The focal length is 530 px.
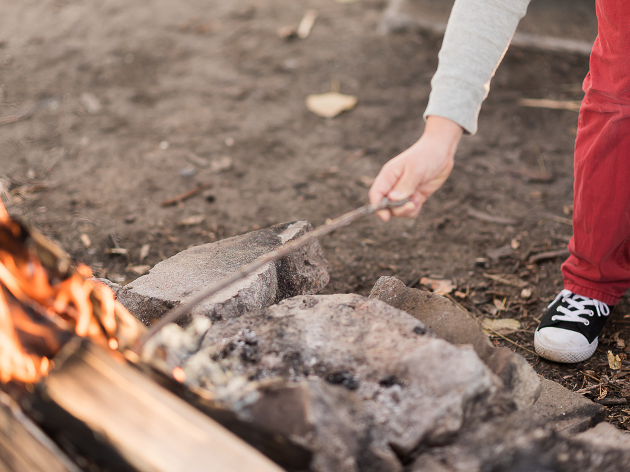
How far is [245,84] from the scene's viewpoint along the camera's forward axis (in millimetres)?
4259

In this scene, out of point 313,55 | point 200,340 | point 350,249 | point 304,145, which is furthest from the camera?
point 313,55

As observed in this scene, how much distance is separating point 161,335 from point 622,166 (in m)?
1.60

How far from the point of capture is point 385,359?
1.31 meters

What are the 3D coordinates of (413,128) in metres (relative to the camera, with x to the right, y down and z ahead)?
(0.69, -0.76, 3.73)

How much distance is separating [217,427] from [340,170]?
8.40 feet

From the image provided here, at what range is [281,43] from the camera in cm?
474

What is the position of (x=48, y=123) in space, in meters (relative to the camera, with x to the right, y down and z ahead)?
(-1.94, -0.82, 3.84)

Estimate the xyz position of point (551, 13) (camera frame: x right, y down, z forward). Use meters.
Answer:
(2.03, -1.92, 4.56)

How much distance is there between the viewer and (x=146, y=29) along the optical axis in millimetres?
4962

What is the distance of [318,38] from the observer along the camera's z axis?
479cm

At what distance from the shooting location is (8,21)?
513cm

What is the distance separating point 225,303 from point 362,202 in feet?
5.68

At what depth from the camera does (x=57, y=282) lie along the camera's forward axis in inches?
50.6

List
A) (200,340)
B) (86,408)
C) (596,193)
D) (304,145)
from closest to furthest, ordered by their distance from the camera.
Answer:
(86,408)
(200,340)
(596,193)
(304,145)

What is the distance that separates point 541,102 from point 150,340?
3565mm

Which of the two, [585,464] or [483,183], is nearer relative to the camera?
[585,464]

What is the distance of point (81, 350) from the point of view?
1.13 metres

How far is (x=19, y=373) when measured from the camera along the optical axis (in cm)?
118

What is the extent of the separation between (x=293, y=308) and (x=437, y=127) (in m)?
0.67

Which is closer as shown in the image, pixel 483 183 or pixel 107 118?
pixel 483 183

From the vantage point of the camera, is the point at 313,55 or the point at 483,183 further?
the point at 313,55

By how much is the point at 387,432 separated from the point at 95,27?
5064 mm
